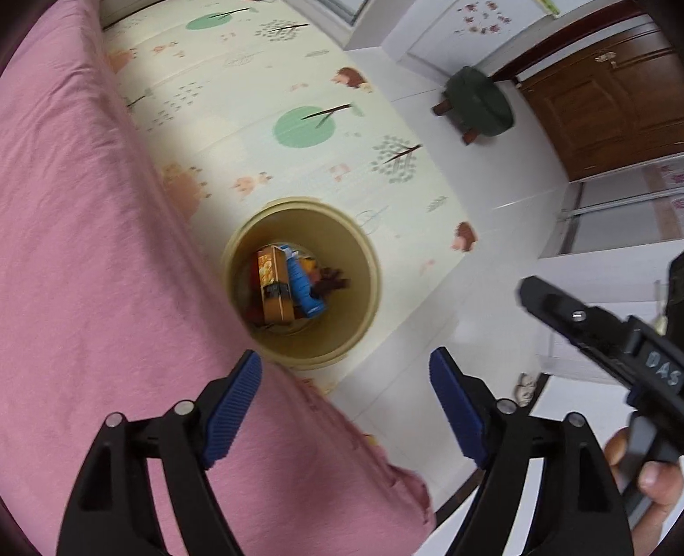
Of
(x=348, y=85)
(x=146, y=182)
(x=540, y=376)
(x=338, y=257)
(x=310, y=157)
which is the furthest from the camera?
(x=540, y=376)

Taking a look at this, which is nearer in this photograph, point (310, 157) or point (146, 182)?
point (146, 182)

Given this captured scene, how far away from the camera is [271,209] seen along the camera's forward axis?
0.44 meters

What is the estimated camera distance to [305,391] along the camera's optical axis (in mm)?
352

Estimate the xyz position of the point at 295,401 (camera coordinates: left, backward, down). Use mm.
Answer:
(46, -243, 120)

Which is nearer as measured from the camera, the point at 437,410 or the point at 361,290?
the point at 361,290

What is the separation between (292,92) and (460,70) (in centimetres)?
71.6

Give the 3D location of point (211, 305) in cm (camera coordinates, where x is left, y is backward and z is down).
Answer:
(10.9, -20.7, 2.3)

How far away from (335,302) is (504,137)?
1389 mm

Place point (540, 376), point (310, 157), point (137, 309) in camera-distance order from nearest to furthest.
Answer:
1. point (137, 309)
2. point (310, 157)
3. point (540, 376)

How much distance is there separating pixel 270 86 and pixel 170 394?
92.4cm

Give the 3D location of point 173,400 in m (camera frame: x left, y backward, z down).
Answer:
(0.120, -0.151, 0.086)

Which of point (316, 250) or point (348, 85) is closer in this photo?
point (316, 250)

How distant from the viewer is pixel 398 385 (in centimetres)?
82.0

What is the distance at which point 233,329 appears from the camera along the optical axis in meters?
0.22

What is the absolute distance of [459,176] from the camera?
3.263 ft

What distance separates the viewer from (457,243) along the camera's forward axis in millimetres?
936

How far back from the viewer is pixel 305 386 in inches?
15.29

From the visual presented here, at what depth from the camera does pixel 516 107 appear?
1.34 metres

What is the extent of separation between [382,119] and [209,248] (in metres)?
0.73

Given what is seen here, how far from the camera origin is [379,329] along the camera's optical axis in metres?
0.80

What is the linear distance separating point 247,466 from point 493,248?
1176 mm

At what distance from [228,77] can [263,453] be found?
1.00 meters
